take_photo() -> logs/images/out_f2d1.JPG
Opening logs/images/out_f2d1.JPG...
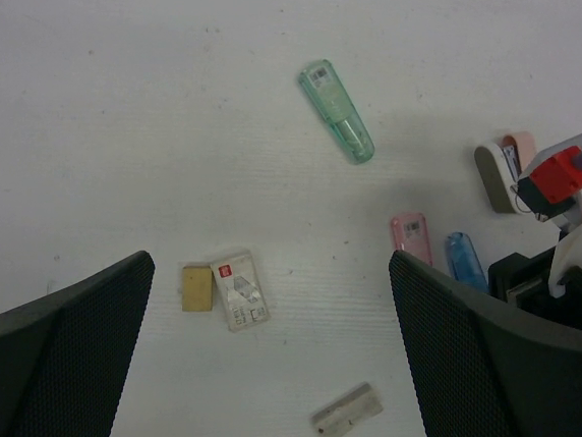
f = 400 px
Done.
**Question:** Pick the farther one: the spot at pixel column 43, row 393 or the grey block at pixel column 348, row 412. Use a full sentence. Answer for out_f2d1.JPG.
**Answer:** Of the spot at pixel column 43, row 393 and the grey block at pixel column 348, row 412, the one with the larger depth is the grey block at pixel column 348, row 412.

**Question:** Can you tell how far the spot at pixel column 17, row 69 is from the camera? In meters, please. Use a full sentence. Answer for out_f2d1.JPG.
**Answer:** The spot at pixel column 17, row 69 is at a depth of 0.282 m.

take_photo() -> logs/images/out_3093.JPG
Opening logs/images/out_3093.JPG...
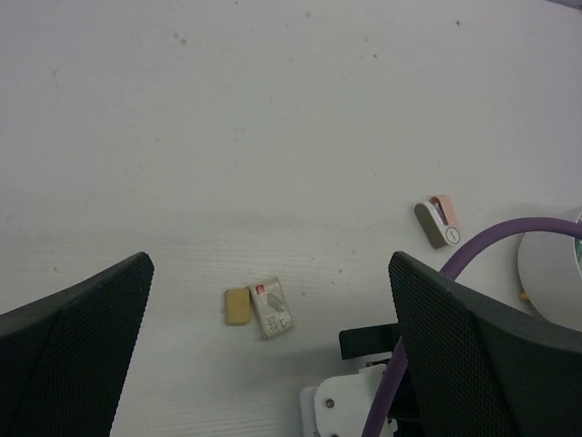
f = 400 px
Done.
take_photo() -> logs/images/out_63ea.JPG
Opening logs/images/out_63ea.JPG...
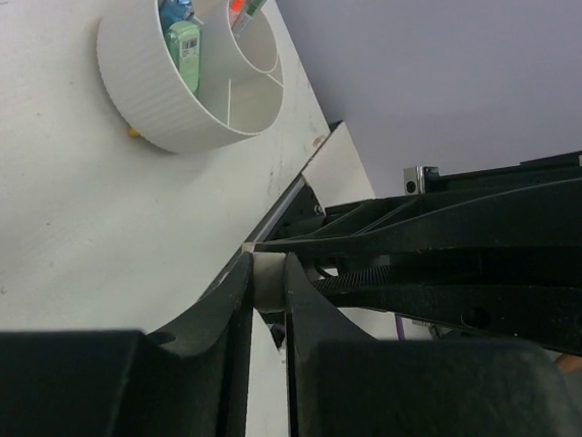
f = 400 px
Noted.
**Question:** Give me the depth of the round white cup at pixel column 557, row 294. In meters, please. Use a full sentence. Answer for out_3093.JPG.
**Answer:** The estimated depth of the round white cup at pixel column 557, row 294 from the camera is 0.447 m.

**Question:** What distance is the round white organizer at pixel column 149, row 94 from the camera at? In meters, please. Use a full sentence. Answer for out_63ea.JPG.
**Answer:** The estimated depth of the round white organizer at pixel column 149, row 94 from the camera is 0.285 m.

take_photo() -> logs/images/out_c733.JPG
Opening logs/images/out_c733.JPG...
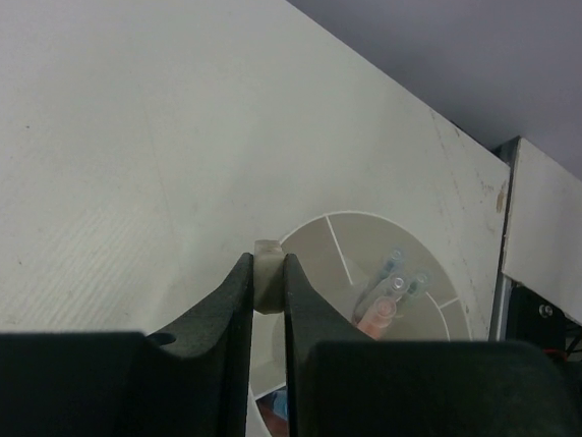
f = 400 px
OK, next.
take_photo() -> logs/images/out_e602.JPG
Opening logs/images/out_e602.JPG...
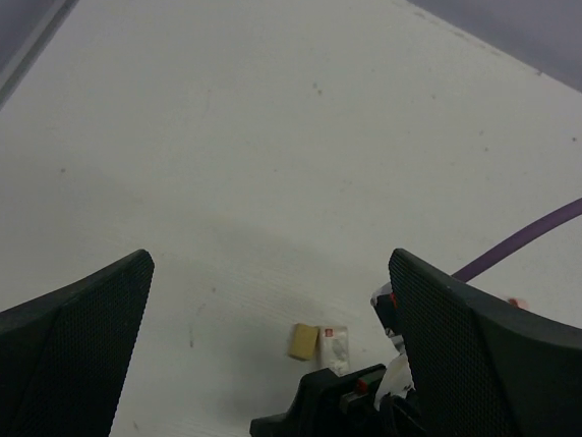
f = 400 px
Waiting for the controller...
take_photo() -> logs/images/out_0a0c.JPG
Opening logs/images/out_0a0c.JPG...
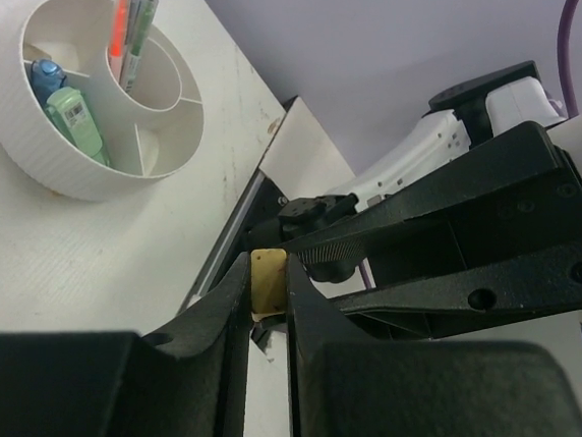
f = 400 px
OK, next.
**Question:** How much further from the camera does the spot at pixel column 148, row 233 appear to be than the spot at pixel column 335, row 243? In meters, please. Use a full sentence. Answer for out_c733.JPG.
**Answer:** Taking the spot at pixel column 335, row 243 as the reference, the spot at pixel column 148, row 233 is farther away by 0.049 m.

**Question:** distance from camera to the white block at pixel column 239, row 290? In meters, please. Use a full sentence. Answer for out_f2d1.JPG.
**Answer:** The camera depth at the white block at pixel column 239, row 290 is 0.293 m.

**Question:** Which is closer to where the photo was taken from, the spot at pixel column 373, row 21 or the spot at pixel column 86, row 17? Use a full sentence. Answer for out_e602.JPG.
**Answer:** Between the spot at pixel column 373, row 21 and the spot at pixel column 86, row 17, the one closer to the camera is the spot at pixel column 86, row 17.

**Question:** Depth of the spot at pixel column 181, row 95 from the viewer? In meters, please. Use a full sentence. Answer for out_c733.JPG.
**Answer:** The spot at pixel column 181, row 95 is at a depth of 0.318 m.

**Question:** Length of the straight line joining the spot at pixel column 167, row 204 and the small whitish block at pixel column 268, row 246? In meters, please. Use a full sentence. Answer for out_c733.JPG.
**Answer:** A string stretched from the spot at pixel column 167, row 204 to the small whitish block at pixel column 268, row 246 would measure 0.162 m.

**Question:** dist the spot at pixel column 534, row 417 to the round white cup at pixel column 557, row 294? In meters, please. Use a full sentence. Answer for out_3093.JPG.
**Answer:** The spot at pixel column 534, row 417 and the round white cup at pixel column 557, row 294 sit about 0.465 m from each other.

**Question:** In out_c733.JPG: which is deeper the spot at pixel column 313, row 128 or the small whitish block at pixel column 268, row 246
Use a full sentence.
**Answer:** Between the spot at pixel column 313, row 128 and the small whitish block at pixel column 268, row 246, the object deeper in the scene is the spot at pixel column 313, row 128.

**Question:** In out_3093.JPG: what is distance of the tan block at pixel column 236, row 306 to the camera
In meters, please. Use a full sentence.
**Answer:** The tan block at pixel column 236, row 306 has a depth from the camera of 0.380 m.

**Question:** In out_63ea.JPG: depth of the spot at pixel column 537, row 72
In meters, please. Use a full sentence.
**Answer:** The spot at pixel column 537, row 72 sits 0.544 m from the camera.

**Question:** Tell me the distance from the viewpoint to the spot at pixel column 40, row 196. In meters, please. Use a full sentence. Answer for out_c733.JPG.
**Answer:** Seen from the camera, the spot at pixel column 40, row 196 lies at a depth of 0.252 m.

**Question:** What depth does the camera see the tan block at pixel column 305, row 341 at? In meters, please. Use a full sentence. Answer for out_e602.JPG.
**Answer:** Relative to the camera, the tan block at pixel column 305, row 341 sits at a depth of 0.401 m.

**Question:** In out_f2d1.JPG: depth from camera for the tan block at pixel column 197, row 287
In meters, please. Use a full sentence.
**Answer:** In camera coordinates, the tan block at pixel column 197, row 287 has a depth of 0.292 m.

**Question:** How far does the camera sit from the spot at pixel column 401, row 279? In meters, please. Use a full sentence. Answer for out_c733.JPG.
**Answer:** The depth of the spot at pixel column 401, row 279 is 0.149 m.

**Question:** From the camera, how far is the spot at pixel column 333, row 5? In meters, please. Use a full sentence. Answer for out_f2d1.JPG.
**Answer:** The z-distance from the camera to the spot at pixel column 333, row 5 is 0.311 m.

